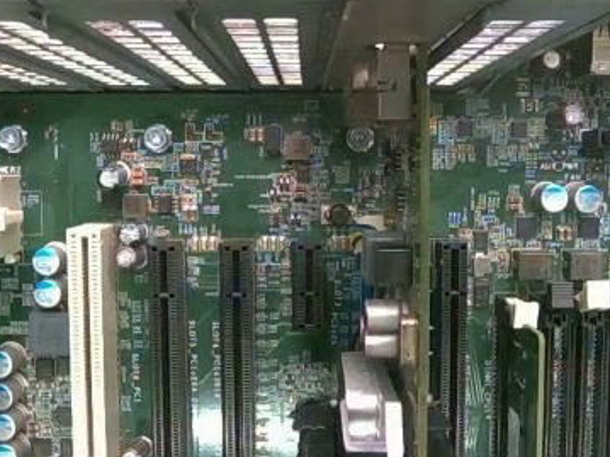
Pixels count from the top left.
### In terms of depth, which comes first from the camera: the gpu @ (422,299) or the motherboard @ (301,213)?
The gpu, I think.

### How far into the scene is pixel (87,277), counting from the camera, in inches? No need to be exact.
Estimated at 7 inches.

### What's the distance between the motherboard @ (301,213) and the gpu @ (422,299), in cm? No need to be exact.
roughly 8 centimetres

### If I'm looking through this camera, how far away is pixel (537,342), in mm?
It's roughly 170 millimetres from the lens.

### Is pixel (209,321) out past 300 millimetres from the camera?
Nope.

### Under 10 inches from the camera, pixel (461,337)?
Yep.

